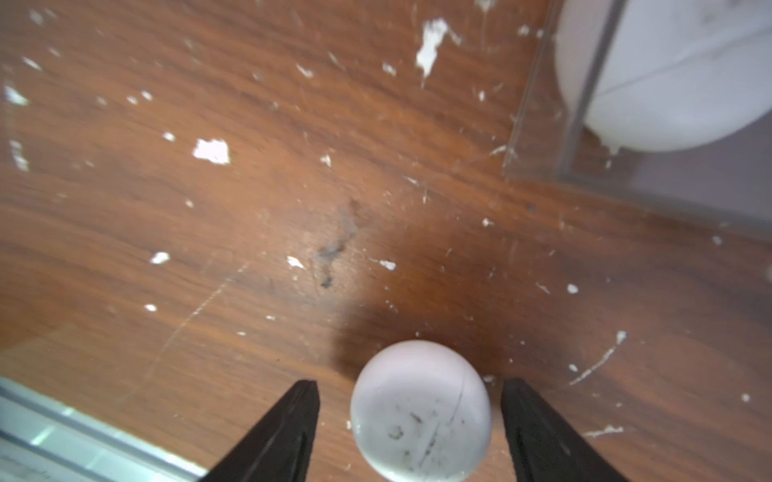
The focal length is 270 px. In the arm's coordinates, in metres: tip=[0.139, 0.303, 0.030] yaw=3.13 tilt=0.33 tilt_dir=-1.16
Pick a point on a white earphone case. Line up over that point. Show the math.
White earphone case: at (420, 413)
Spot straight below the gripper: (400, 395)
Gap right in the picture ≈ 0.008 m
Gap up in the picture ≈ 0.002 m
Picture right, in the arm's axes = (cos(yaw), sin(yaw)) = (cos(3.13), sin(3.13)) = (-1.000, 0.012)
Picture up, in the arm's axes = (-sin(yaw), cos(yaw)) = (-0.012, -1.000)
Move = gap right × picture right + gap up × picture up = 0.008 × (-1.000, 0.012) + 0.002 × (-0.012, -1.000) = (-0.008, -0.002) m
Goal = tip + move = (0.139, 0.303) + (-0.008, -0.002) = (0.131, 0.301) m
Length of the move = √((-0.008)² + (-0.002)²) = 0.008 m
Lined up already (within 0.02 m)? 0.008 < 0.02, so yes
